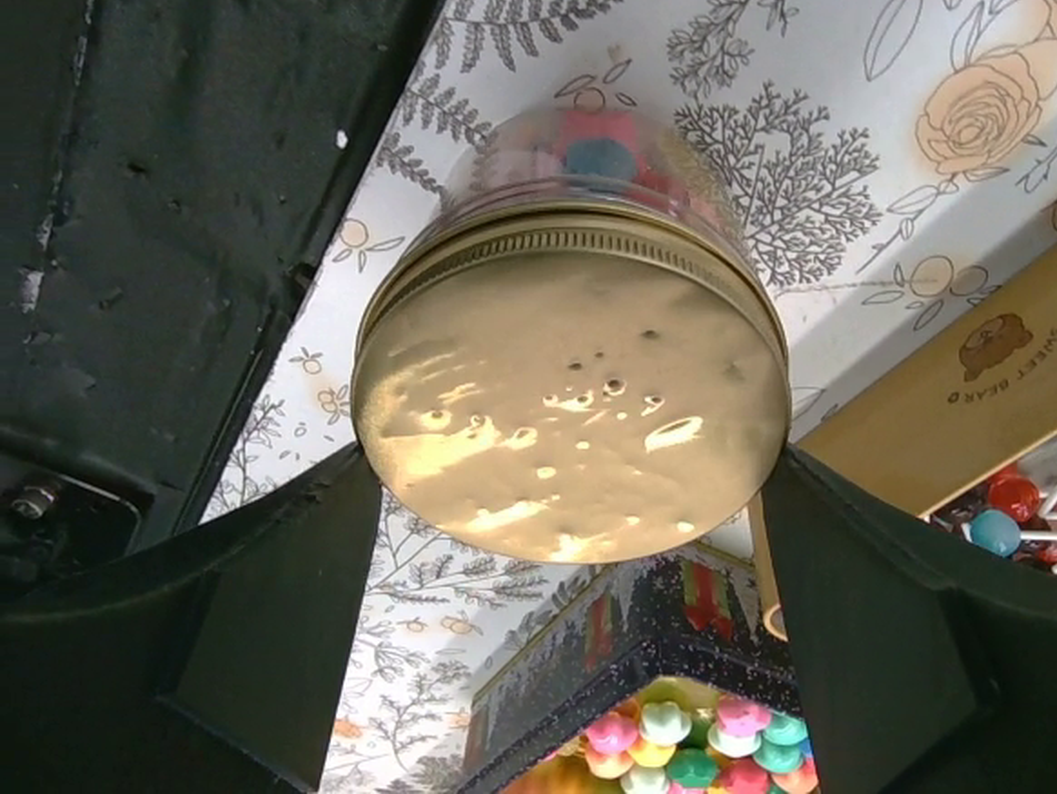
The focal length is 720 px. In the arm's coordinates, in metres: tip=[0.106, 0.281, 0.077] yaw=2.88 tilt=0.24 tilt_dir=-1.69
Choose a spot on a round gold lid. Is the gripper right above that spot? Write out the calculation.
Round gold lid: pixel (571, 384)
Spot straight below the gripper: (575, 457)
Gap right in the picture: about 0.000 m
Gap up in the picture: about 0.027 m
Picture right, in the arm's axes = (cos(yaw), sin(yaw)) = (cos(2.88), sin(2.88)) = (-0.966, 0.259)
Picture up, in the arm's axes = (-sin(yaw), cos(yaw)) = (-0.259, -0.966)
Move = gap right * picture right + gap up * picture up = 0.000 * (-0.966, 0.259) + 0.027 * (-0.259, -0.966) = (-0.007, -0.026) m
New position = tip + move = (0.106, 0.281) + (-0.007, -0.026) = (0.099, 0.255) m
Length of the move = sqrt((-0.007)^2 + (-0.026)^2) = 0.027 m
Lined up (within 0.02 m)? 0.027 >= 0.02, so no
